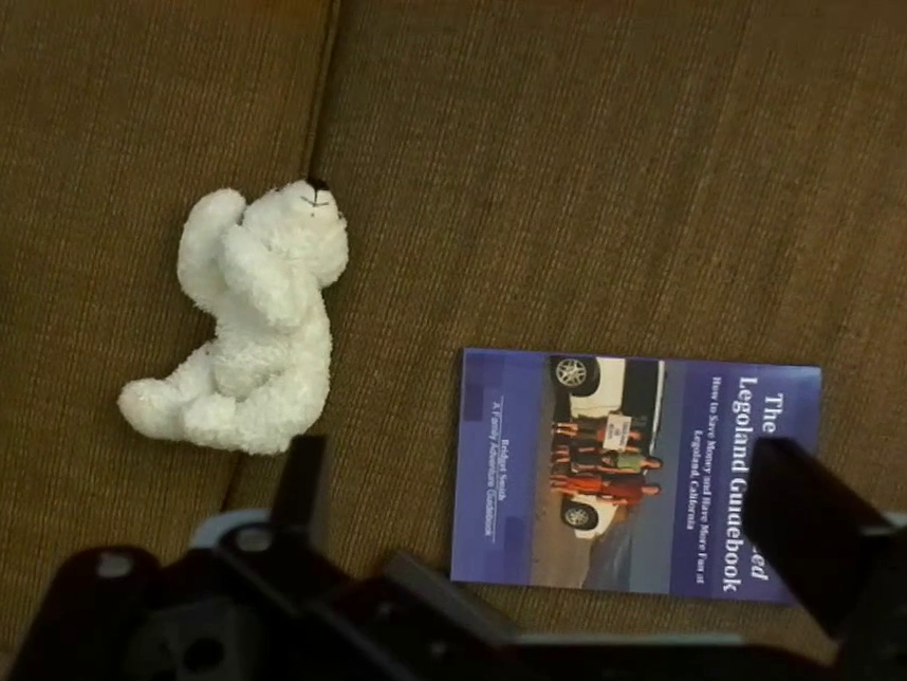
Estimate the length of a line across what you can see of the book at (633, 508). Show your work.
Physical span ≈ 15.2 cm
Opposite edges: (629, 591), (642, 358)
Span in the image = √((642 − 629)² + (591 − 358)²) = 233 px
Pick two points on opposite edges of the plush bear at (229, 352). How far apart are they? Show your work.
Physical span ≈ 15.2 cm
Opposite edges: (215, 446), (253, 202)
Span in the image = √((253 − 215)² + (446 − 202)²) = 247 px
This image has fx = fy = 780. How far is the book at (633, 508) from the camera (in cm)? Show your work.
Depth = focal length × physical span / span in the image = 780 × 15.2 / 233 = 50.9 cm
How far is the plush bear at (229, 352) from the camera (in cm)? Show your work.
Depth = focal length × physical span / span in the image = 780 × 15.2 / 247 = 48.0 cm
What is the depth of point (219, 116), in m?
0.505
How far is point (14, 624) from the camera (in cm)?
52.3
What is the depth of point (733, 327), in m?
0.500
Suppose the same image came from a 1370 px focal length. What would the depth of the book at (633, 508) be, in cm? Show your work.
Depth = focal length × physical span / span in the image = 1370 × 15.2 / 233 = 89.4 cm
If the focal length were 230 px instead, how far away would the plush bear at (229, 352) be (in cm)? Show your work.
Depth = focal length × physical span / span in the image = 230 × 15.2 / 247 = 14.2 cm
